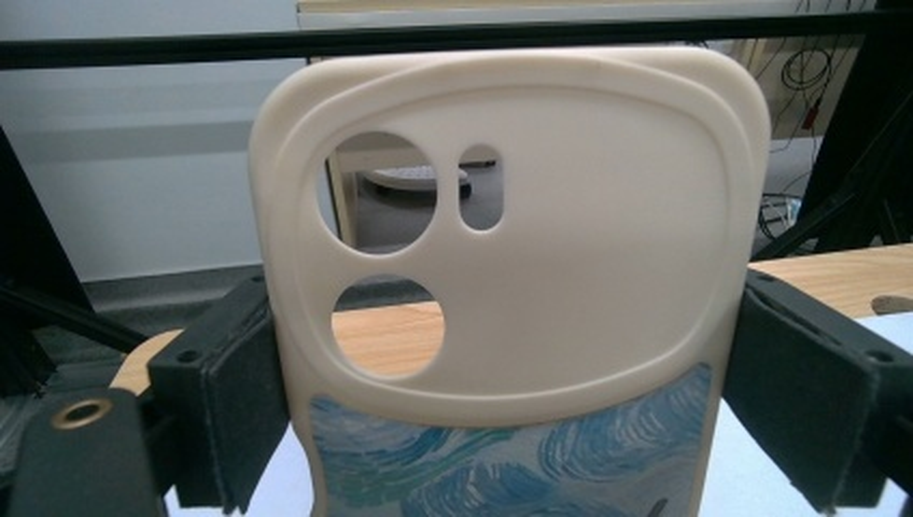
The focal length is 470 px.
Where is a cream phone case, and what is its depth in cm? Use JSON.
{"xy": [539, 235], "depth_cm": 7.2}
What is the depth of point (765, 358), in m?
0.08
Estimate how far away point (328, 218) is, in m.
1.35
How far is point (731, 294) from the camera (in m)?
0.08
